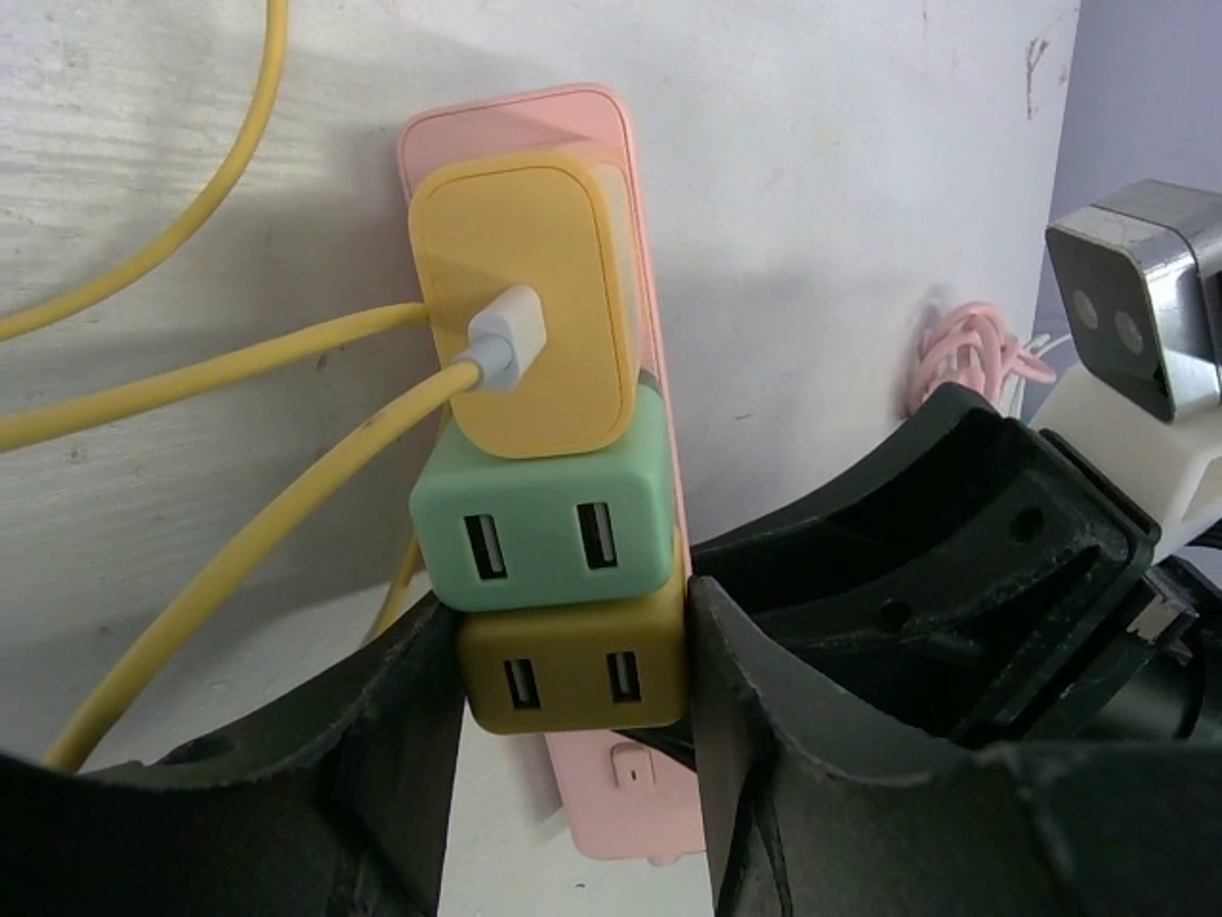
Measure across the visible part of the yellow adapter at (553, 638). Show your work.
Actual size: about 3.8 cm
Edge pixels: (460, 645), (682, 629)
Size in the image = sqrt((682 - 460)^2 + (645 - 629)^2) = 223 px
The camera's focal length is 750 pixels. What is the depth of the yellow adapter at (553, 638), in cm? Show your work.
Depth = focal length * actual size / size in the image = 750 * 3.8 / 223 = 12.8 cm
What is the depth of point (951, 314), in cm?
37.7
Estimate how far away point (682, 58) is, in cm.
21.1
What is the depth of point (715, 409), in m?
0.255
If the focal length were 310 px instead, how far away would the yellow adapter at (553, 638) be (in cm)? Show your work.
Depth = focal length * actual size / size in the image = 310 * 3.8 / 223 = 5.3 cm
